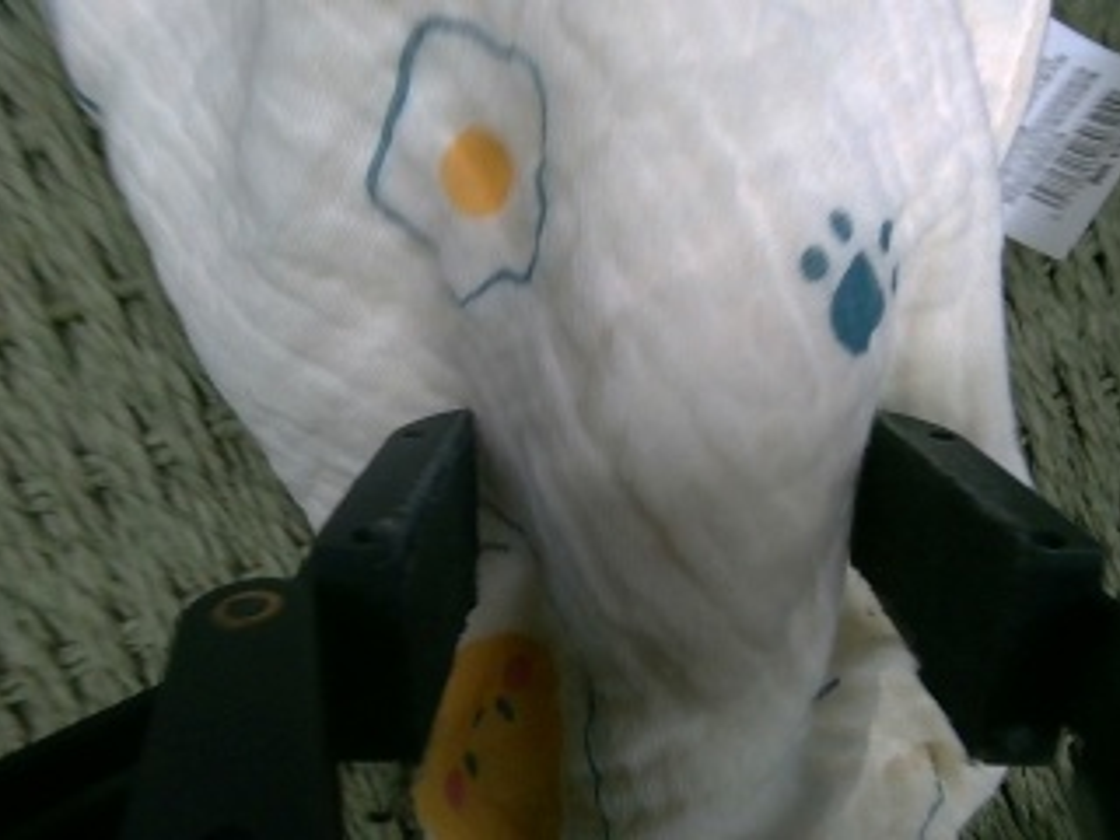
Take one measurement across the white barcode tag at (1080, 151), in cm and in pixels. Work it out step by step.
True size: about 3.5 cm
Endpoints: (1047, 254), (1112, 55)
Size in pixels = sqrt((1112 - 1047)^2 + (254 - 55)^2) = 209 px
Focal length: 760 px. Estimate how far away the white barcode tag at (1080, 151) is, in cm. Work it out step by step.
Depth = focal length * true size / size in pixels = 760 * 3.5 / 209 = 12.7 cm
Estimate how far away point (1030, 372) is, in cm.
13.2
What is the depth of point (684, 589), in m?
0.082
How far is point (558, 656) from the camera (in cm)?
9.0
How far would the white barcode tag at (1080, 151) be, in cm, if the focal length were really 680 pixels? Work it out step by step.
Depth = focal length * true size / size in pixels = 680 * 3.5 / 209 = 11.4 cm
